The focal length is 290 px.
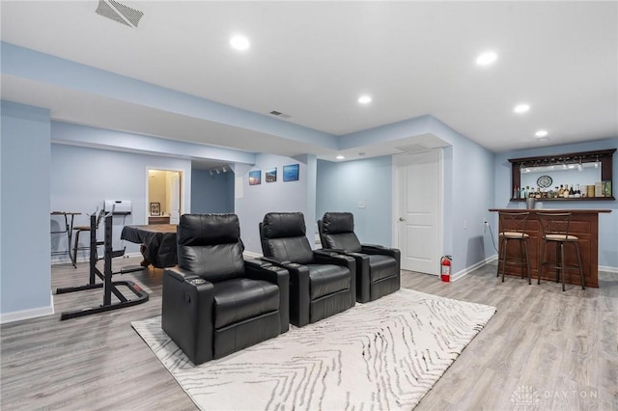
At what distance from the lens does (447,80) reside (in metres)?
3.00

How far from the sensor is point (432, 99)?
3537 millimetres

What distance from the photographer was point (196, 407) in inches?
66.9

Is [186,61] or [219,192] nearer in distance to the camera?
[186,61]

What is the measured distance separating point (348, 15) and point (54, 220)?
21.7 feet

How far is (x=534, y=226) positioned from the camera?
478 cm

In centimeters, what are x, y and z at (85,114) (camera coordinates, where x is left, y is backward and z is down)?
(257, -331, -105)

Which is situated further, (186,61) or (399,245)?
(399,245)

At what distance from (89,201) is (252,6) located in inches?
240

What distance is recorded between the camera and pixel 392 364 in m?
2.18

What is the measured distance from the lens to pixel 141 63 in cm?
268

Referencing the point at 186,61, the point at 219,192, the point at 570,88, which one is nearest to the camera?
the point at 186,61

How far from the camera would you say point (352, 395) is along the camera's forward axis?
1815mm

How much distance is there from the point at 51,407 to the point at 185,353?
77 cm

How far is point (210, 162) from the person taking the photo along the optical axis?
7.98m

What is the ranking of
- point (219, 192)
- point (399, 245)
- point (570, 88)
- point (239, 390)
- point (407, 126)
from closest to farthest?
point (239, 390) < point (570, 88) < point (407, 126) < point (399, 245) < point (219, 192)

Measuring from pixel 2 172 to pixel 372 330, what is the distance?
3920 mm

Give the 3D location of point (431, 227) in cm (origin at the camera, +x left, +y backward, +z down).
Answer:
(-215, -507, 38)

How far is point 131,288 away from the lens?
3.87 m

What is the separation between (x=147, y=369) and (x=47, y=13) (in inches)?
103

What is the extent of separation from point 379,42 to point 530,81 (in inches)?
73.6

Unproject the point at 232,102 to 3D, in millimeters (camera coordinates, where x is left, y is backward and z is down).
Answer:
(984, -3697, -1318)

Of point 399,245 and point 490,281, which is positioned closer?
point 490,281
